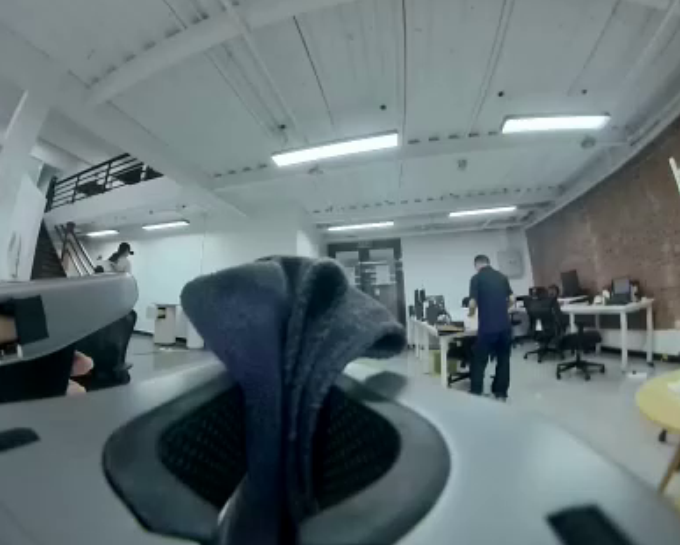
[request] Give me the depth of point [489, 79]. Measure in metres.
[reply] 1.895 metres
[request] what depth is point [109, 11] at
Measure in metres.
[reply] 0.766 metres
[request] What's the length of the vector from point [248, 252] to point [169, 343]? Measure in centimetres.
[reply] 224.4 centimetres
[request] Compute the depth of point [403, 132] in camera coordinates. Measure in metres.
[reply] 2.689 metres
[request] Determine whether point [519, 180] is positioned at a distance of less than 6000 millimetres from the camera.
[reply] yes
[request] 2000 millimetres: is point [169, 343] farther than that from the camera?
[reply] yes
